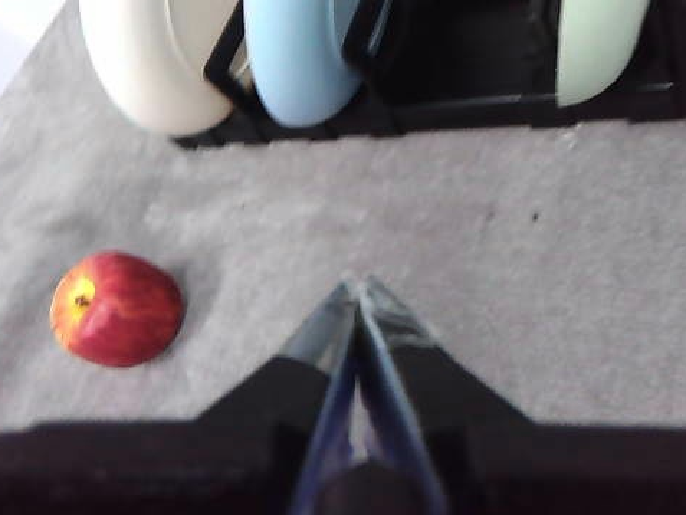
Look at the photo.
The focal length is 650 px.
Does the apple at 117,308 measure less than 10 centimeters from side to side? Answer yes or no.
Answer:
Yes.
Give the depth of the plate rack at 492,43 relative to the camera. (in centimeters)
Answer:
Roughly 40.7 centimeters.
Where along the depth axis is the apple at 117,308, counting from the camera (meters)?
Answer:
Roughly 0.389 meters.
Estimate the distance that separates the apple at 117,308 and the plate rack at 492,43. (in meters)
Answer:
Roughly 0.281 meters.
